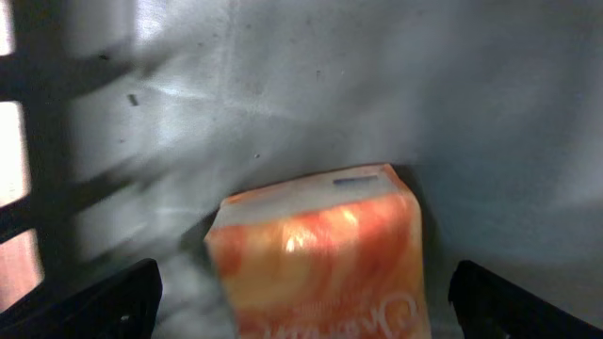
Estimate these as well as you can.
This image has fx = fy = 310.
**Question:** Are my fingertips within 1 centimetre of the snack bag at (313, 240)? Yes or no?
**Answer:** No

